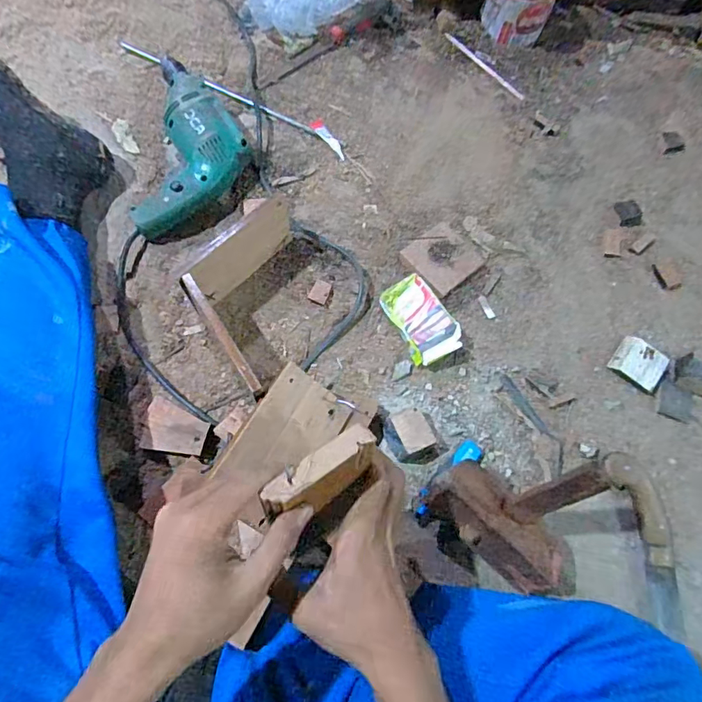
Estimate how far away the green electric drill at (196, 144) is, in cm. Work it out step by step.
Edges: (185, 67), (152, 243)
Real size ≈ 22.8 cm
Size in the image = sqrt((185 - 152)^2 + (243 - 67)^2) = 179 px
Focal length ≈ 490 px
Distance = focal length * real size / size in the image = 490 * 22.8 / 179 = 62.4 cm
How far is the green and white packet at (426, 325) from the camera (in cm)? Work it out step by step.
Edges: (399, 281), (443, 358)
Real size ≈ 10.3 cm
Size in the image = sqrt((443 - 399)^2 + (358 - 281)^2) = 89 px
Distance = focal length * real size / size in the image = 490 * 10.3 / 89 = 56.7 cm
